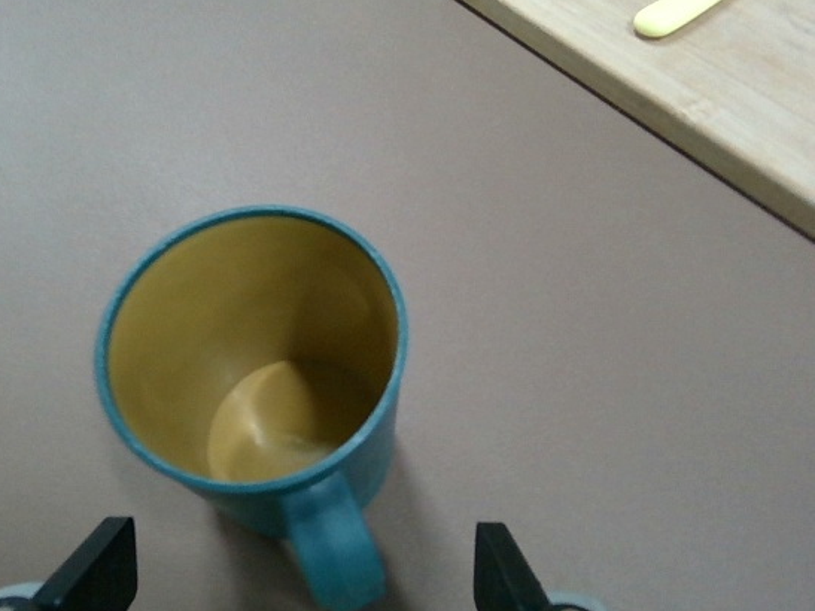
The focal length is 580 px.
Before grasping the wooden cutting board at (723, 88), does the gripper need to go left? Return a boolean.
false

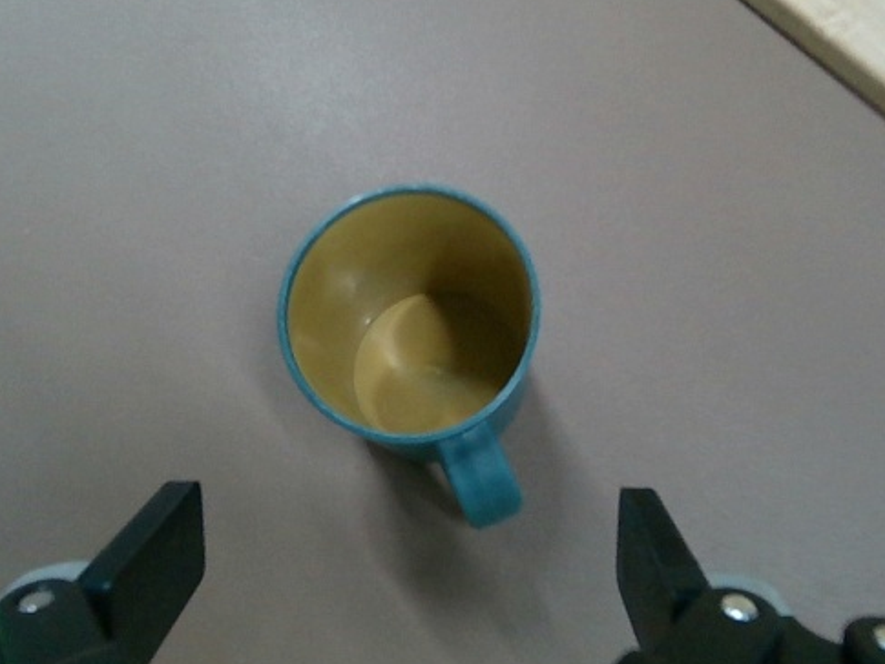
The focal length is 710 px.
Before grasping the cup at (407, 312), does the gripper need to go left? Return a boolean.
true

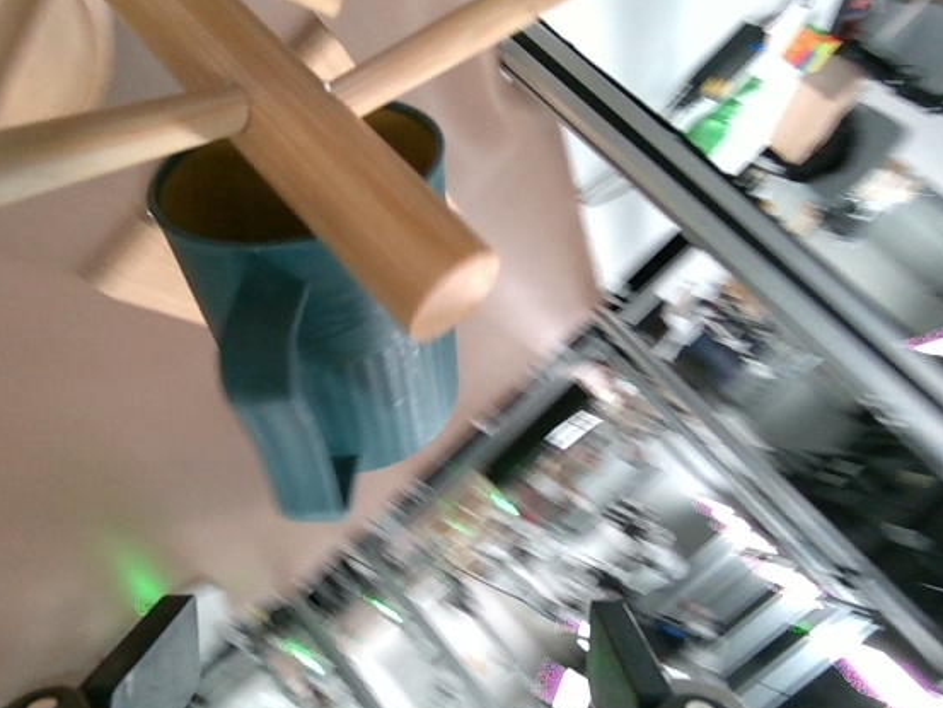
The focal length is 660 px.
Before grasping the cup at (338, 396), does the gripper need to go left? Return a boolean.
true

